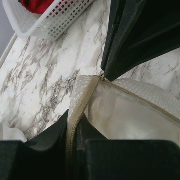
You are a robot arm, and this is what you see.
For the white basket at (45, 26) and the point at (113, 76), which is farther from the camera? the white basket at (45, 26)
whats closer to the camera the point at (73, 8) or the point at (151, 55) the point at (151, 55)
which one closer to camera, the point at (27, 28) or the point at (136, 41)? the point at (136, 41)
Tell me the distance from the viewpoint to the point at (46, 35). 418 millimetres
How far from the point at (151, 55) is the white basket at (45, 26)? 319 millimetres
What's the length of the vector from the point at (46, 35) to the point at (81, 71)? 134 millimetres
